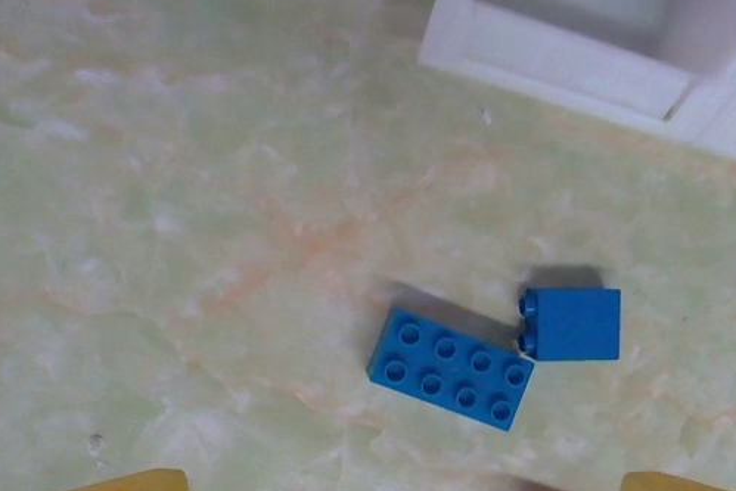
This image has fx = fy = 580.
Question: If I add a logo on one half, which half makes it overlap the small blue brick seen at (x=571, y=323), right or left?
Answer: right

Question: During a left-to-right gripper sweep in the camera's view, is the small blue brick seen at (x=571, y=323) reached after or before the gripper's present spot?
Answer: after

